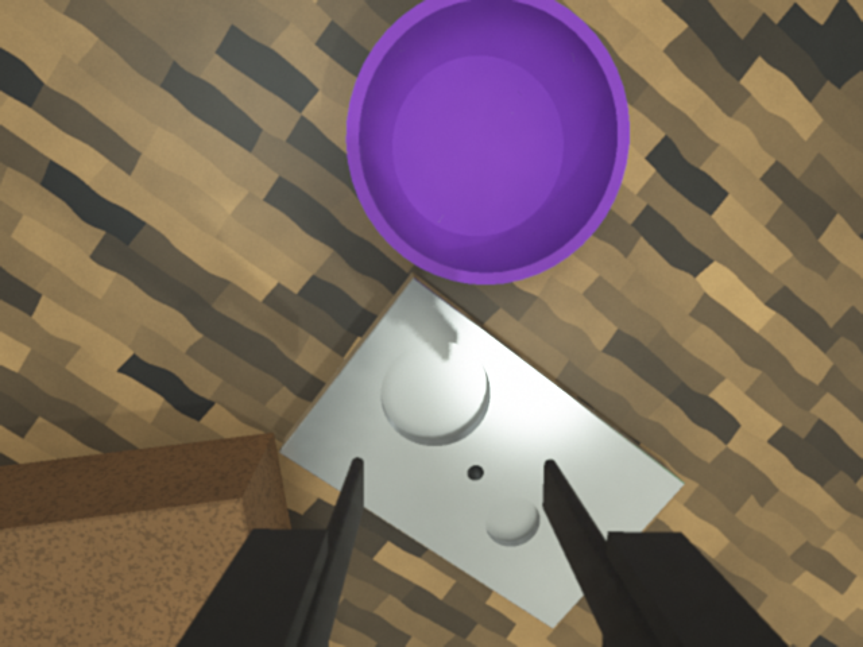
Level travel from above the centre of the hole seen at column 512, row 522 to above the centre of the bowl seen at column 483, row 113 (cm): 14.7
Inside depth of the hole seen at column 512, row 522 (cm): 0.4
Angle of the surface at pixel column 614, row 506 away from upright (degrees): 90
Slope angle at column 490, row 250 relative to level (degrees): 53
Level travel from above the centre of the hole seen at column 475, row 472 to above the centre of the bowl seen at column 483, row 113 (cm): 12.3
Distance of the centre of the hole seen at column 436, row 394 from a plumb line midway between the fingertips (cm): 0.2
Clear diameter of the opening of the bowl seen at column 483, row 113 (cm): 8.3
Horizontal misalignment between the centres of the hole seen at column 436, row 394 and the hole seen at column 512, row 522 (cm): 6.4
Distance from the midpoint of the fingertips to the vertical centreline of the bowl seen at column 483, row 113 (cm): 9.4
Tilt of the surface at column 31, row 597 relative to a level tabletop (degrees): 0
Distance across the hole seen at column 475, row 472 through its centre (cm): 0.7
